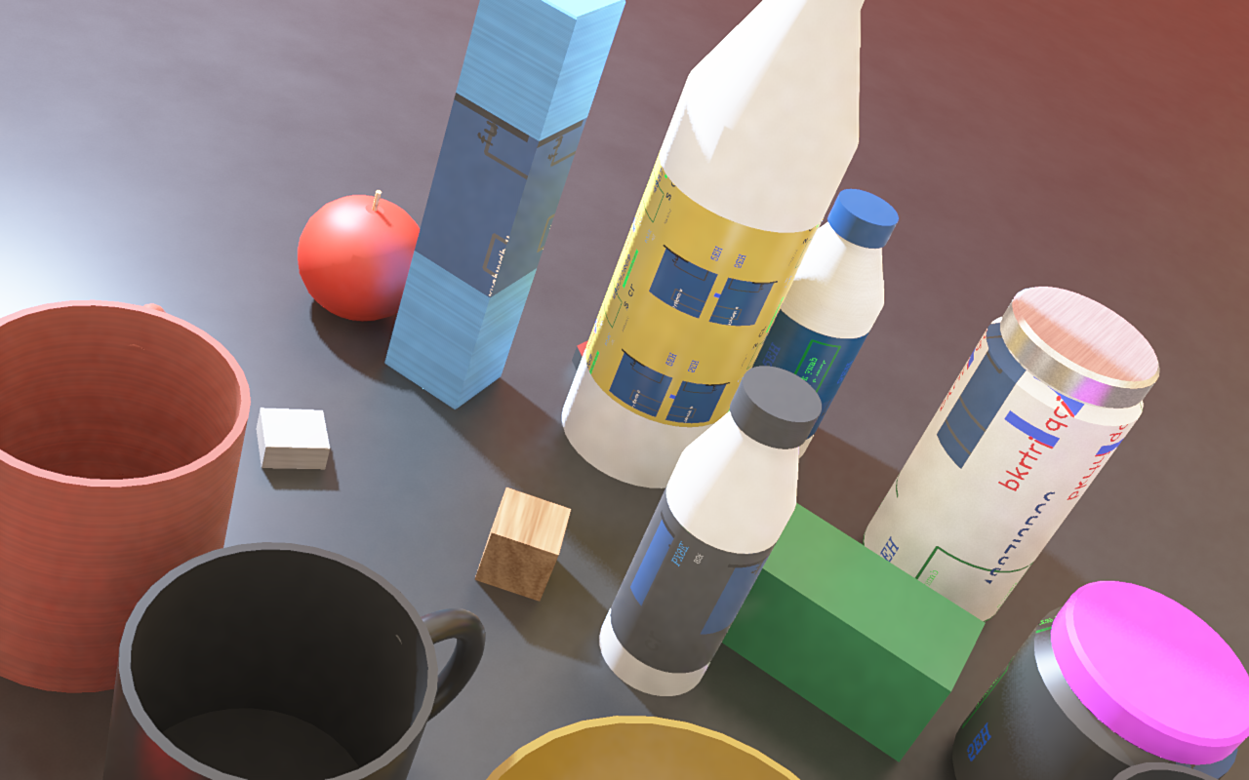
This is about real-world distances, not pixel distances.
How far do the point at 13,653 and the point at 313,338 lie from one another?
233 mm

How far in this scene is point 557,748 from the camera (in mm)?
442

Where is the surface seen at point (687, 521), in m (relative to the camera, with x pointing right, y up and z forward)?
(0.023, -0.048, 0.480)

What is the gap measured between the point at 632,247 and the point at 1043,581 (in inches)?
10.99

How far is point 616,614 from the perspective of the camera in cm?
52.7

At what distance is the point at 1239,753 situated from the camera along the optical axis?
61.5 centimetres

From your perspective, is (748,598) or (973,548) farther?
(973,548)

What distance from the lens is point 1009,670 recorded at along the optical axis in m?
0.525

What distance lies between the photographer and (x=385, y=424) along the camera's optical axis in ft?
1.980

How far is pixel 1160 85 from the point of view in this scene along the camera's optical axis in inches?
54.67

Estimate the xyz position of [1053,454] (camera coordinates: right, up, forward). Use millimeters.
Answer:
(179, -27, 547)

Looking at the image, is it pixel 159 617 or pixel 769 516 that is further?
pixel 769 516

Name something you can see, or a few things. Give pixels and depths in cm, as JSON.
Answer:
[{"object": "jar", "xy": [1109, 694], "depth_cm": 47.2}, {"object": "block", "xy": [853, 633], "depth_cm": 52.7}]

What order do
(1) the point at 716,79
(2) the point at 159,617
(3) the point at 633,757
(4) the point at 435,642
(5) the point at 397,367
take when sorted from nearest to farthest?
(2) the point at 159,617 → (4) the point at 435,642 → (3) the point at 633,757 → (1) the point at 716,79 → (5) the point at 397,367

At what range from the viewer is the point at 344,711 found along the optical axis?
0.453 meters

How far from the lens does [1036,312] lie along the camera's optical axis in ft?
1.809

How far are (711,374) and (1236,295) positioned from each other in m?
0.623

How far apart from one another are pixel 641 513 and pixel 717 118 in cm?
19.1
